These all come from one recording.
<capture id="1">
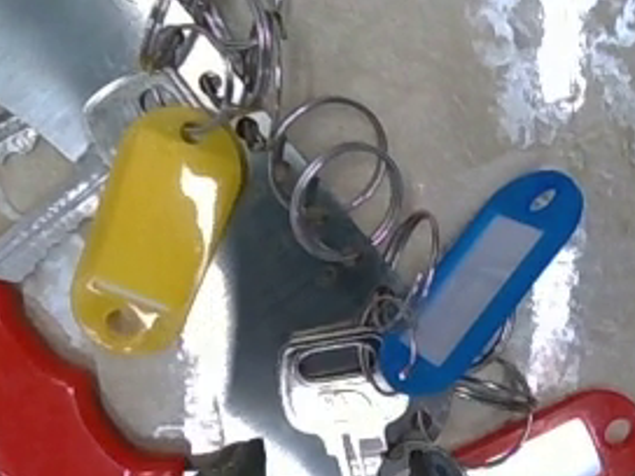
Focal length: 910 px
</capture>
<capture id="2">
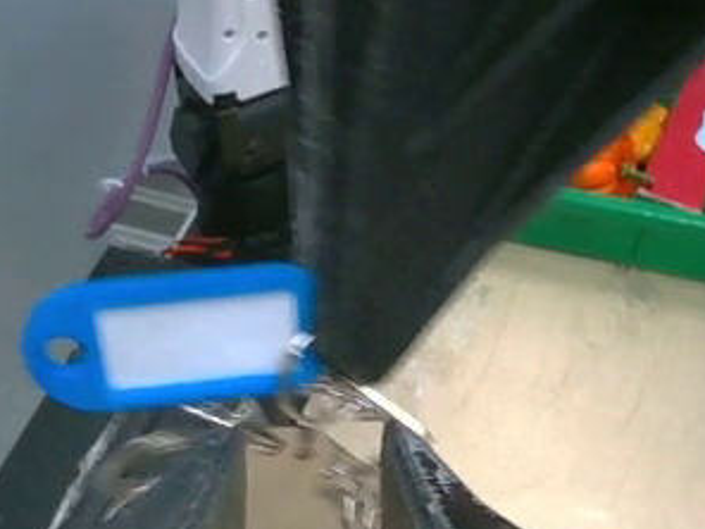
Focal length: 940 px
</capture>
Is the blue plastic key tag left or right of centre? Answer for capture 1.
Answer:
right
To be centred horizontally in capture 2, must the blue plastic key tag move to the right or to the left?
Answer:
right
